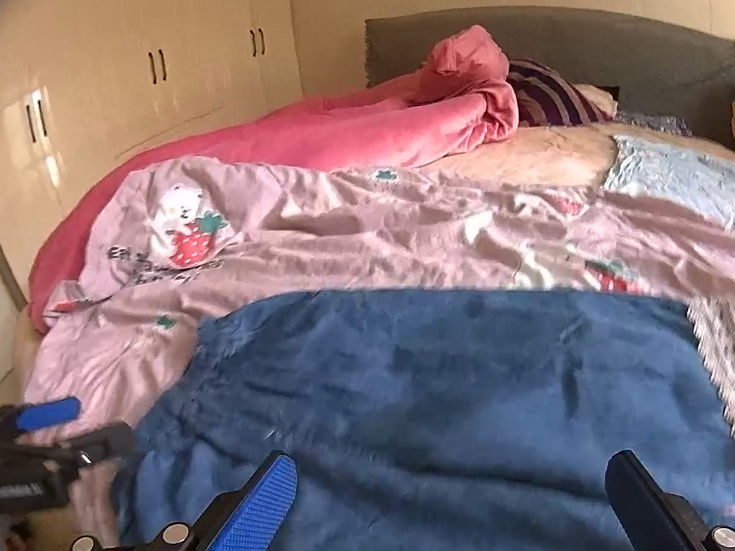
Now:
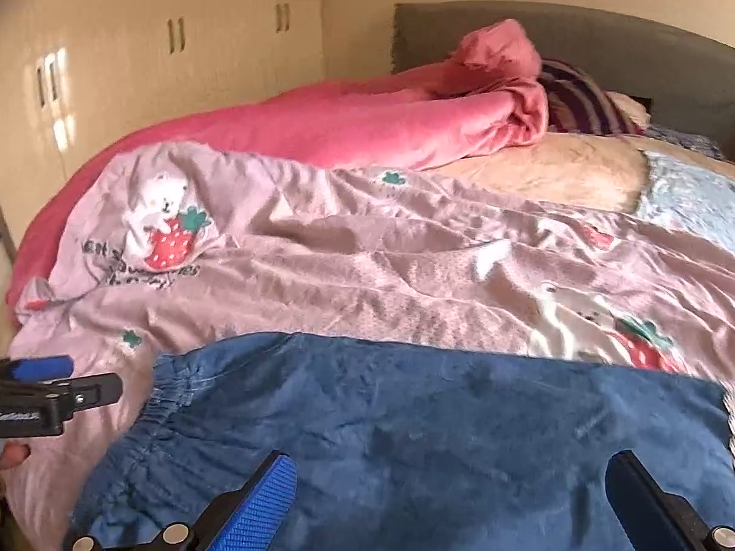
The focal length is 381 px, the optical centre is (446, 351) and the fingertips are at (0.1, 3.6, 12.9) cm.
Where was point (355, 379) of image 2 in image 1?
[377, 314]
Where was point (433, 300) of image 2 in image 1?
[432, 259]
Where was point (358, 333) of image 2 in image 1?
[374, 286]
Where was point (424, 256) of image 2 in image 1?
[421, 228]
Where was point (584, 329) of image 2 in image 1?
[559, 269]
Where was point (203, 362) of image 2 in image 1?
[243, 319]
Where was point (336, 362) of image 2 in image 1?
[359, 304]
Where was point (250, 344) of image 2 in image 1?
[283, 302]
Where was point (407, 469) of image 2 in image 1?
[425, 373]
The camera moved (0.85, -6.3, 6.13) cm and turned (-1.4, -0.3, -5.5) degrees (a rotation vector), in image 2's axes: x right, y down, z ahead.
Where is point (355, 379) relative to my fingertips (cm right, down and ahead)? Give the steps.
Match in image 1: (377, 314)
Lens distortion: small
Corrected for the turn = (377, 314) rotated by (1.4, 0.3, 5.5) degrees = (383, 298)
Disparity in y = 298 - 379 = -81 px
Pixels from centre = 298 - 351 = -53 px
Depth = (focal length * move down - pixels from centre * move ahead) / disparity = (381 * (-6.3) - (-53) * 6.13) / (-81) = (-2400.3 - (-324.89)) / (-81) = -2075.41 / (-81) = 25.6 cm
Right of the camera = (x - centre x) * depth / focal length = (355 - 446) * 25.6 / 381 = -6.1 cm
Down from the camera = (y - centre y) * depth / focal length = (379 - 351) * 25.6 / 381 = 1.9 cm
From the fingertips = (right, down, depth) - fingertips = (-6.1, 1.9, 25.6) - (0.1, 3.6, 12.9) = (-6.2, -1.7, 12.7) cm
If I closed now, would that point be between the fingertips? no
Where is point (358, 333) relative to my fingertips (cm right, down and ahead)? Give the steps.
Match in image 1: (374, 286)
Lens distortion: small
Corrected for the turn = (374, 286) rotated by (1.4, 0.3, 5.5) degrees = (383, 270)
Disparity in y = 270 - 333 = -63 px
Pixels from centre = 270 - 351 = -81 px
Depth = (focal length * move down - pixels from centre * move ahead) / disparity = (381 * (-6.3) - (-81) * 6.13) / (-63) = (-2400.3 - (-496.53)) / (-63) = -1903.77 / (-63) = 30.2 cm
Right of the camera = (x - centre x) * depth / focal length = (358 - 446) * 30.2 / 381 = -7.0 cm
Down from the camera = (y - centre y) * depth / focal length = (333 - 351) * 30.2 / 381 = -1.4 cm
From the fingertips = (right, down, depth) - fingertips = (-7.0, -1.4, 30.2) - (0.1, 3.6, 12.9) = (-7.1, -5.0, 17.3) cm
If I closed now, would that point be between the fingertips? no
